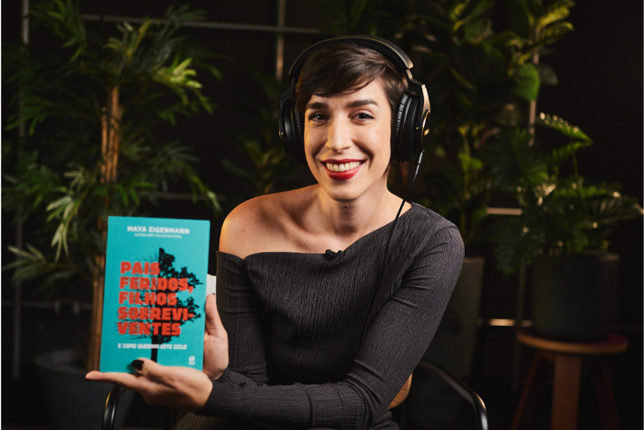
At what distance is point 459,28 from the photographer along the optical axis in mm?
2596

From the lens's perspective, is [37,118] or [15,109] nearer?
[37,118]

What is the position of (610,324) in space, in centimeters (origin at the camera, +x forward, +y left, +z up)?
(208, -115, -44)

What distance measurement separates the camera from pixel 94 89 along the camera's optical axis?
2271 millimetres

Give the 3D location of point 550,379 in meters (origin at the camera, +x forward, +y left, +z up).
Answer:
(3.19, -1.40, -1.01)

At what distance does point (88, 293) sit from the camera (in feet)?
10.2

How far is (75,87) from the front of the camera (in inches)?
87.2

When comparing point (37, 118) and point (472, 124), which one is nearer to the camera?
point (37, 118)

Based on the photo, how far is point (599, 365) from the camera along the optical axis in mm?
2113

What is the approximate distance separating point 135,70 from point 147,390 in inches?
67.5

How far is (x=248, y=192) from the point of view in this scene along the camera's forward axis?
308 centimetres

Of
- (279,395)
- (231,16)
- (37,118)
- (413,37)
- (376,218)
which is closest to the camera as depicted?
(279,395)

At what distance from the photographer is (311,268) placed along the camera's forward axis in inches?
44.2

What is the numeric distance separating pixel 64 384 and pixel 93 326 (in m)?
0.26

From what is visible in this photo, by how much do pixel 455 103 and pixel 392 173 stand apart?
1.58 feet

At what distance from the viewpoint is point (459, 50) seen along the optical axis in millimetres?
2436

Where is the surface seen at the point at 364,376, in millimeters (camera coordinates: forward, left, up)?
(930, -76, -288)

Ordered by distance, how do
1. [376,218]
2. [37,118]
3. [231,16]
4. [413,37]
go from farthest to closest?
[231,16]
[413,37]
[37,118]
[376,218]

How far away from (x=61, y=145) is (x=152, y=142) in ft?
1.27

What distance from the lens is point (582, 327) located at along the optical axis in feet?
6.68

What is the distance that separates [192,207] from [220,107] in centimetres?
61

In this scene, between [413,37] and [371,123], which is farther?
[413,37]

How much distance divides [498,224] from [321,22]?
1588mm
